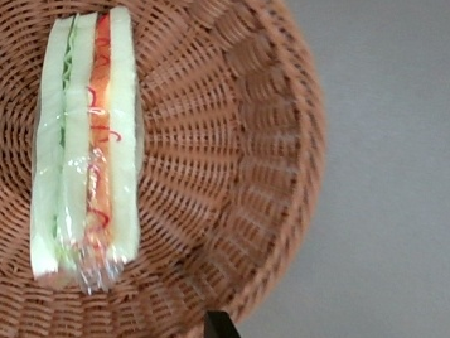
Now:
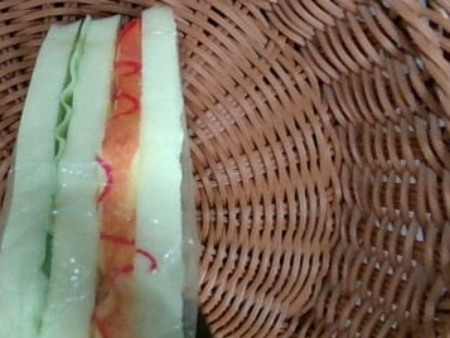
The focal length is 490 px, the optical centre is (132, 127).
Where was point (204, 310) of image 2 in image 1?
[158, 203]
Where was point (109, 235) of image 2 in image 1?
[95, 126]
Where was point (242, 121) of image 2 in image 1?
[175, 76]
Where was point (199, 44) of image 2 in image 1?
[146, 29]
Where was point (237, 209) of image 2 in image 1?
[174, 133]
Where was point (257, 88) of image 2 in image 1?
[183, 56]
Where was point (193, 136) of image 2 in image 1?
[145, 86]
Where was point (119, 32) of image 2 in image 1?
[96, 22]
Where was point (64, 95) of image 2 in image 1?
[66, 57]
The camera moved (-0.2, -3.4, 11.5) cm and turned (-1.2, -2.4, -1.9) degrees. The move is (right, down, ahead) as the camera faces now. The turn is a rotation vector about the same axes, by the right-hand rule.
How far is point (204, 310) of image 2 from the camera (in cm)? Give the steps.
In image 1: (158, 203)
Lens distortion: small
With the camera's turn undone = (158, 203) rotated by (1.2, 2.4, 1.9) degrees = (176, 194)
Disparity in y = 194 - 310 = -116 px
Pixels from centre = 194 - 127 = 67 px
Depth = (focal length · move down - pixels from centre · move ahead) / disparity = (490 · (-3.4) - 67 · 11.5) / (-116) = (-1666 - 770.5) / (-116) = -2436.5 / (-116) = 21.0 cm
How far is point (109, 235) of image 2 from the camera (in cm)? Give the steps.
In image 1: (95, 126)
Lens distortion: small
With the camera's turn undone = (95, 126) rotated by (1.2, 2.4, 1.9) degrees = (116, 115)
Disparity in y = 115 - 235 = -120 px
Pixels from centre = 115 - 127 = -12 px
Depth = (focal length · move down - pixels from centre · move ahead) / disparity = (490 · (-3.4) - (-12) · 11.5) / (-120) = (-1666 - (-138)) / (-120) = -1528 / (-120) = 12.7 cm
